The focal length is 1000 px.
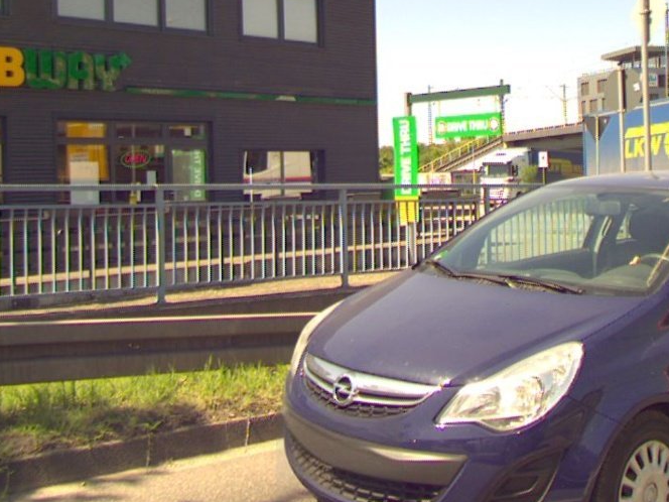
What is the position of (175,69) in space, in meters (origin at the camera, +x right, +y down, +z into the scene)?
(-3.14, -3.45, 19.52)

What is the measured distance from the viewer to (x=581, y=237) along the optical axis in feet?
20.1

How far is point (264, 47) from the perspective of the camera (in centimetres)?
2123

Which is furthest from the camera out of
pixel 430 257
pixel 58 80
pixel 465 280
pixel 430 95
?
pixel 430 95

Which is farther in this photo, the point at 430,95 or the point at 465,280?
the point at 430,95

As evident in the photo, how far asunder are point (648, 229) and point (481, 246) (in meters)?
1.09

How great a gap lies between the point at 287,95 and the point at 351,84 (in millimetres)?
2125

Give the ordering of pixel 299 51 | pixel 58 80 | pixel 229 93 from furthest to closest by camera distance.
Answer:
pixel 299 51
pixel 229 93
pixel 58 80

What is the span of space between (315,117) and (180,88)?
12.2 ft

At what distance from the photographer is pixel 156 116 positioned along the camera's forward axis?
63.4 feet

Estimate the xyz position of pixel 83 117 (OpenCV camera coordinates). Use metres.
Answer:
(-4.64, -2.38, 18.26)

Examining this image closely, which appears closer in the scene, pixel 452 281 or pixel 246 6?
pixel 452 281

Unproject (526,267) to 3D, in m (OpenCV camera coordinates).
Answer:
(0.90, 0.07, 4.73)

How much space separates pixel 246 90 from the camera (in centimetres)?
2090

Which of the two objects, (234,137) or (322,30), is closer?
(234,137)

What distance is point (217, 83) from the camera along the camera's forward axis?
800 inches

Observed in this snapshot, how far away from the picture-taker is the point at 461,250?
516 cm

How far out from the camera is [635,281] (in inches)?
161

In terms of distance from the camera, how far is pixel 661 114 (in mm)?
30726

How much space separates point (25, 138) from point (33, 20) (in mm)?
2022

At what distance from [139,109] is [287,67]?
4.01 m

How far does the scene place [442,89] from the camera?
18955 millimetres

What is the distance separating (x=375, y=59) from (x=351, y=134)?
194 cm
